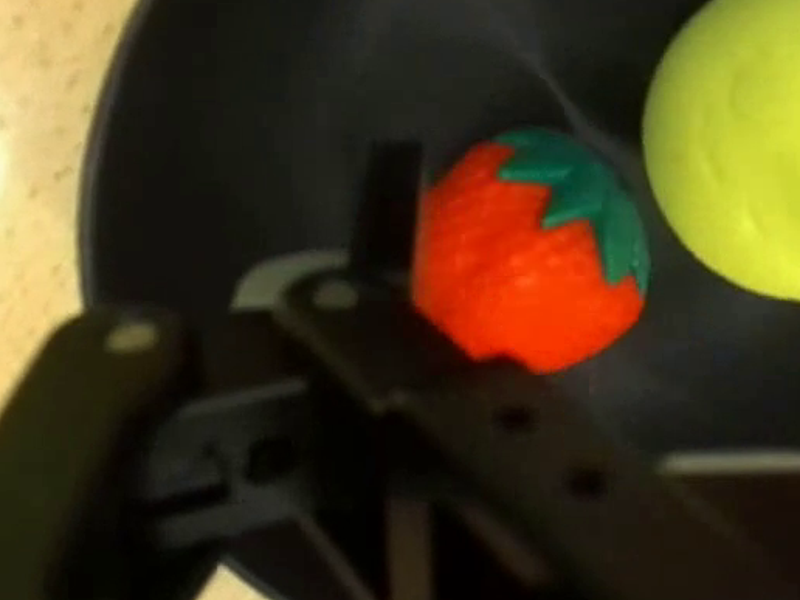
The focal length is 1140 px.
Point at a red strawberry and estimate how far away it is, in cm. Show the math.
Position in the image: (532, 231)
Edge pixels: (448, 172), (615, 339)
Apparent span = sqrt((615 - 448)^2 + (339 - 172)^2) = 236 px
Actual span ≈ 4.4 cm
Distance from the camera = focal length * actual span / apparent span = 1140 * 4.4 / 236 = 21.3 cm
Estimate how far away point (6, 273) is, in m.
0.226
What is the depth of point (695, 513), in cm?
7.9
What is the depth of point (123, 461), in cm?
9.3
